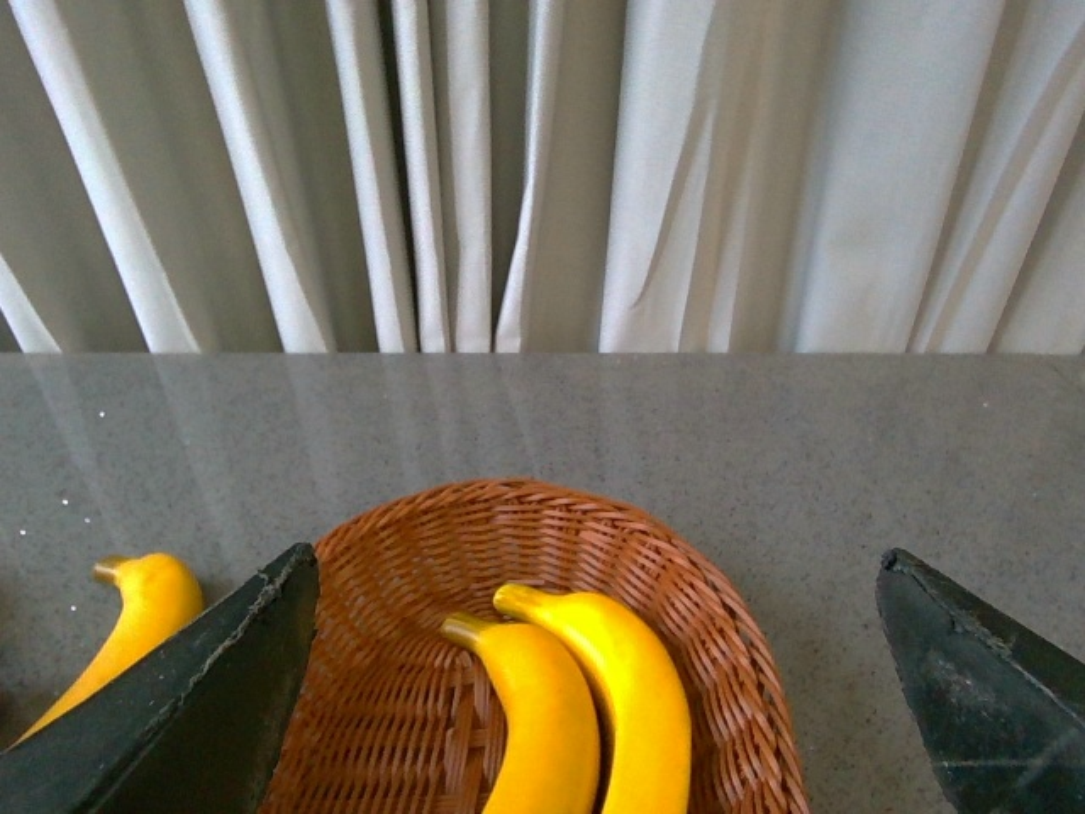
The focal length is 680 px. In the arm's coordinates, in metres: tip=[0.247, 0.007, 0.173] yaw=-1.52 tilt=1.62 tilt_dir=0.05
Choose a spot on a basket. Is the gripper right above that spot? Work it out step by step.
Basket: at (392, 560)
Spot straight below the gripper: below the image
Error right in the image: about -0.095 m
Error up in the image: about 0.211 m
Image right, in the arm's axes = (cos(yaw), sin(yaw)) = (cos(-1.52), sin(-1.52)) = (0.051, -0.999)
Image up, in the arm's axes = (-sin(yaw), cos(yaw)) = (0.999, 0.051)
Move = error right * image right + error up * image up = -0.095 * (0.051, -0.999) + 0.211 * (0.999, 0.051) = (0.206, 0.106) m
Goal = tip + move = (0.247, 0.007) + (0.206, 0.106) = (0.453, 0.113) m
Length of the move = sqrt(0.206^2 + 0.106^2) = 0.232 m
Lined up (within 0.02 m)? 0.232 >= 0.02, so no
